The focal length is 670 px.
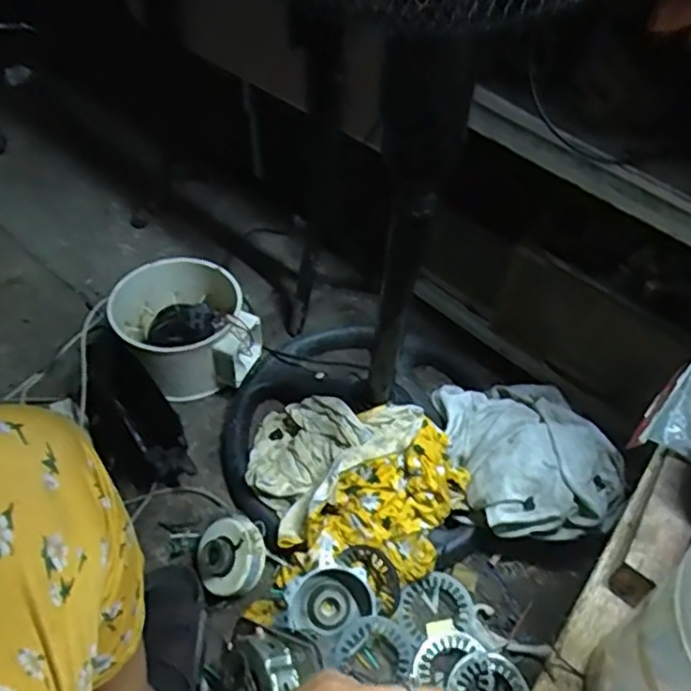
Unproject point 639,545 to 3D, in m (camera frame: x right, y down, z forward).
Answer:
(0.235, 0.160, 0.537)

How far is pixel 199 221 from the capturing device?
1.248 m

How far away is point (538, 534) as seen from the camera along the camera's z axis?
2.818 ft

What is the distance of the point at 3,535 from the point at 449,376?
0.825 m

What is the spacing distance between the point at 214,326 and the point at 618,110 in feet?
1.978

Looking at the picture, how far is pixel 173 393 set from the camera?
1.025 metres

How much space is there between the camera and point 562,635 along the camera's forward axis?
1.722ft

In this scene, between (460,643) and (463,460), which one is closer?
(460,643)

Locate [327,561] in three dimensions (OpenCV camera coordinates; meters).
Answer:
(-0.022, 0.263, 0.816)

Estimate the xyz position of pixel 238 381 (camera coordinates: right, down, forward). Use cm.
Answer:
(-16.7, 5.6, 104.6)

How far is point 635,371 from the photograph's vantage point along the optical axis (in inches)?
33.48

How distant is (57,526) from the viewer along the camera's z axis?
431mm

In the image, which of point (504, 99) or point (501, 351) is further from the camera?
point (501, 351)

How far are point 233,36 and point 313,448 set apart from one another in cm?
77.6

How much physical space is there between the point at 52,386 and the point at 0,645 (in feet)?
2.335

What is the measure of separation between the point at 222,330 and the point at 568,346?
0.502 metres

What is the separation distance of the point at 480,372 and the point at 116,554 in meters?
0.768

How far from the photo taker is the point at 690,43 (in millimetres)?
721

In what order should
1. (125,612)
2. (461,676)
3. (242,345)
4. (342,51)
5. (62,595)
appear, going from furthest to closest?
(242,345) → (342,51) → (461,676) → (125,612) → (62,595)

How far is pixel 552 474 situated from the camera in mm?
855

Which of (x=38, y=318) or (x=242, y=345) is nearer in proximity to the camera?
(x=242, y=345)

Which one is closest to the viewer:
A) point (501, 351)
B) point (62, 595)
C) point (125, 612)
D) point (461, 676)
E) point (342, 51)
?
point (62, 595)

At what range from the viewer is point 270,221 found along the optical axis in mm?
1215
